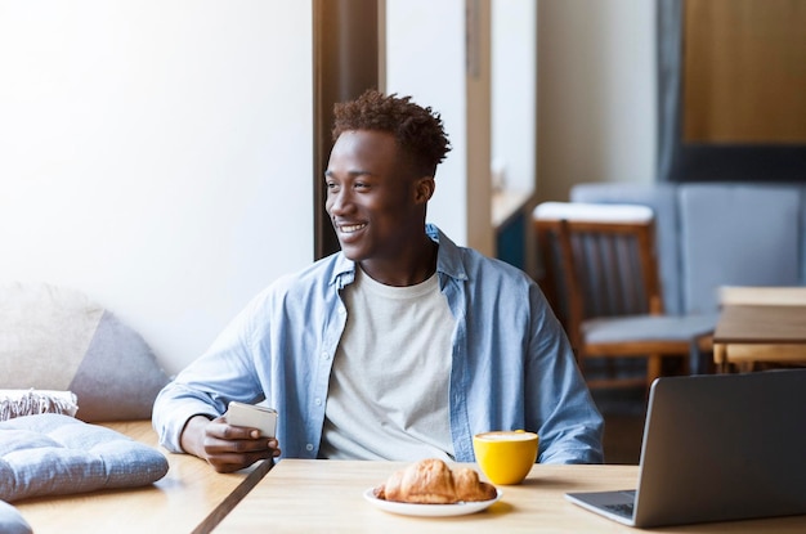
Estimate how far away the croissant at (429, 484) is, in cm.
226.8
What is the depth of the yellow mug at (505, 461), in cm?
238.4
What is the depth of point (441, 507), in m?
2.240
